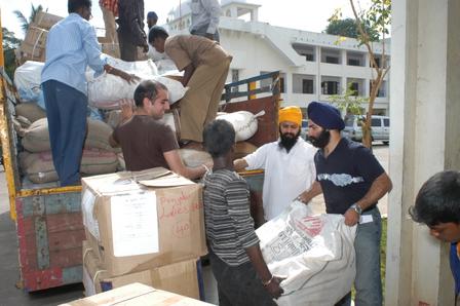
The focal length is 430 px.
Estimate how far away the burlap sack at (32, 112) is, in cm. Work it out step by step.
Edges: (18, 103), (45, 117)
Real size ~ 30.6 cm
Size in pixels = sqrt((45 - 18)**2 + (117 - 103)**2) = 30 px
Depth = focal length * real size / size in pixels = 430 * 30.6 / 30 = 438.6 cm
